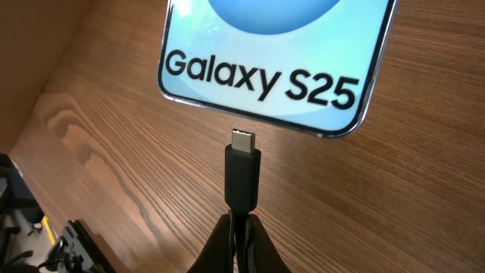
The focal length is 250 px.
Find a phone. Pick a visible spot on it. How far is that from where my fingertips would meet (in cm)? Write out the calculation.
Where the fingertips would meet: at (239, 226), depth ≈ 9.5 cm
Phone: at (271, 61), depth ≈ 7.4 cm
Forward = object depth − fingertip depth = 7.4 − 9.5 = -2.1 cm
Right of the fingertips ≈ 1.0 cm
Down from the fingertips ≈ -5.7 cm
Total distance = √(forward² + right² + down²) = √((-2.1)² + 1.0² + (-5.7)²) = 6.2 cm
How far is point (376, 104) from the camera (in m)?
0.28
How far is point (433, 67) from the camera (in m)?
0.27
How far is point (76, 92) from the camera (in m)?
0.59
